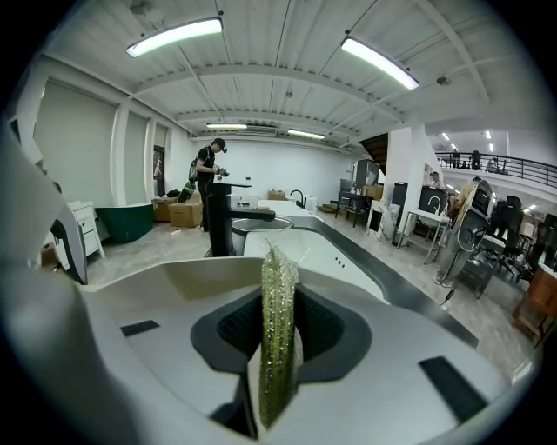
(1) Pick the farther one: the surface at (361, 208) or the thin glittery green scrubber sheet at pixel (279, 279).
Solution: the surface at (361, 208)
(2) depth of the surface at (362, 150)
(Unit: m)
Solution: 4.26m
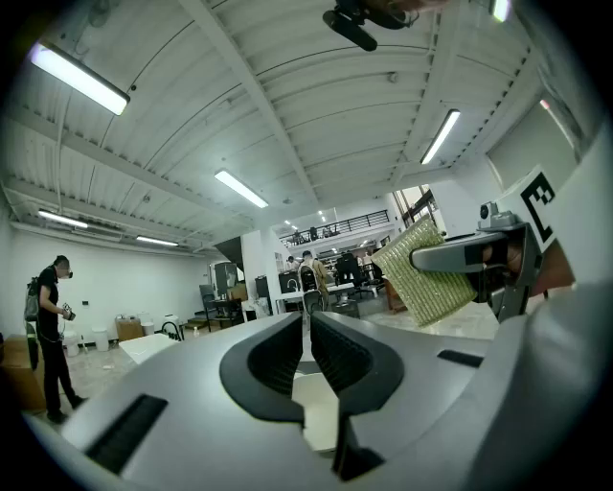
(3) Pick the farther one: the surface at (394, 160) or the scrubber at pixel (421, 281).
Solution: the surface at (394, 160)
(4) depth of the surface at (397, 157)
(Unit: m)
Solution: 2.26m
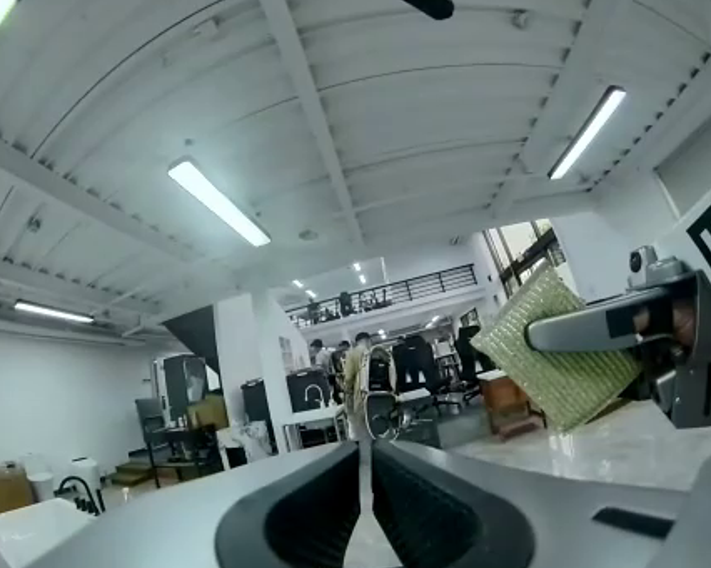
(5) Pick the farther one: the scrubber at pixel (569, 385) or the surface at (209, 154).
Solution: the surface at (209, 154)
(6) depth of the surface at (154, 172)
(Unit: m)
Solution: 1.59m
